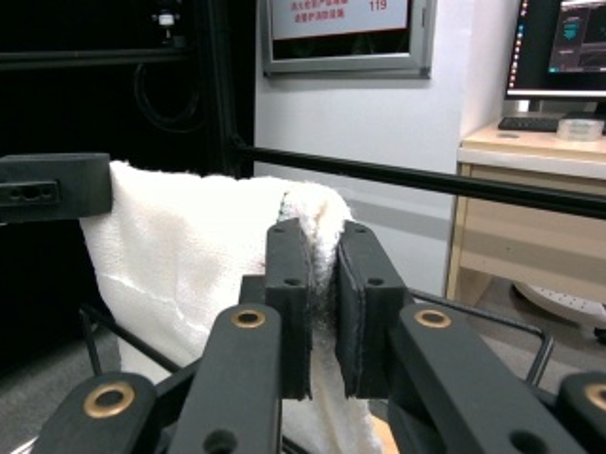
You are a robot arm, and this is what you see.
depth from camera for the fabric at pixel 184,256
Options: 16 cm | 30 cm | 8 cm

16 cm

farther from camera: the surface at 303,36 than the surface at 118,61?
Options: No | Yes

Yes

Quick one: depth of the surface at 161,67?
Options: 214 cm | 132 cm | 81 cm | 50 cm

132 cm

What's the distance to the surface at 65,296 from the camera position?
Options: 140 cm | 231 cm | 51 cm | 85 cm

140 cm

Let me know whether the surface at 487,214 is farther from the camera than 60 cm.
Options: Yes | No

Yes

Camera distance of the surface at 35,352?
Options: 137 cm | 366 cm | 84 cm | 224 cm

137 cm

Range to the surface at 427,341?
Options: 3 cm | 6 cm

6 cm

Please compute the straight-line distance between the surface at 161,67 and the fabric at pixel 184,256.
Options: 29 cm | 291 cm | 134 cm | 62 cm

134 cm

